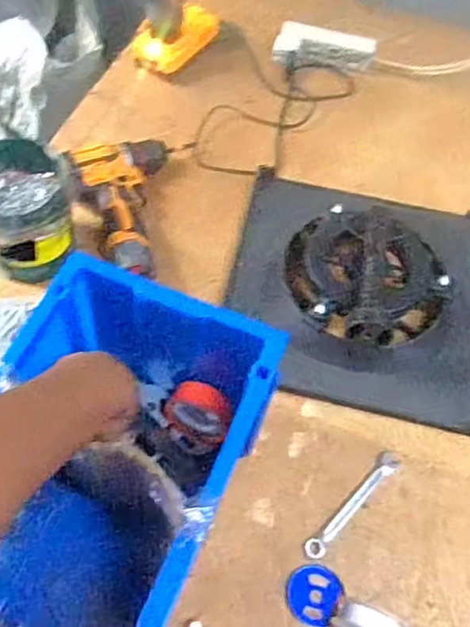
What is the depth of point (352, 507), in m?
0.596
